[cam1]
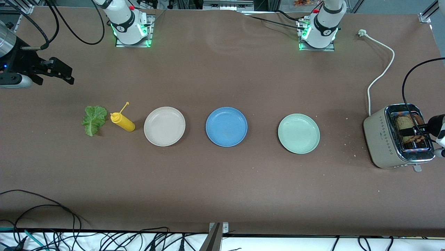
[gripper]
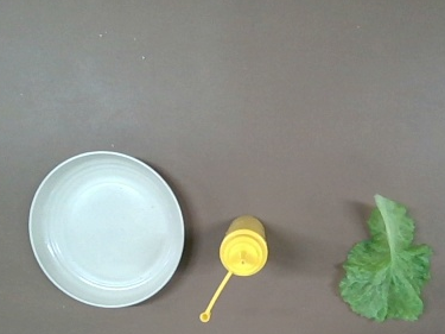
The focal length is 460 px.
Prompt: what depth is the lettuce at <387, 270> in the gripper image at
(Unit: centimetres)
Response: 57.7 centimetres.

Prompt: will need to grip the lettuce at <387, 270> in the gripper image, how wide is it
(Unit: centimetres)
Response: Around 10.6 centimetres across.

